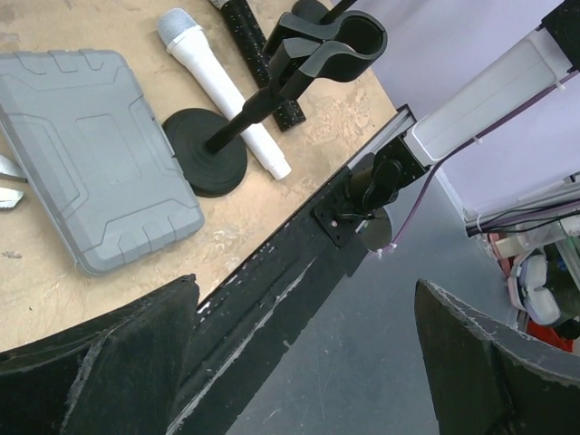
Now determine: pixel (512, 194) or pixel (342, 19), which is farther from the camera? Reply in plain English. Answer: The more distant is pixel (512, 194).
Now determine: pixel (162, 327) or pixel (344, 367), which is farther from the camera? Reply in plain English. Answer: The more distant is pixel (344, 367).
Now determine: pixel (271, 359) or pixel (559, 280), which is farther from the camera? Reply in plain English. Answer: The more distant is pixel (559, 280).
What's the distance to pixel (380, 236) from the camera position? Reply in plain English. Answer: It's 62.5 cm away.
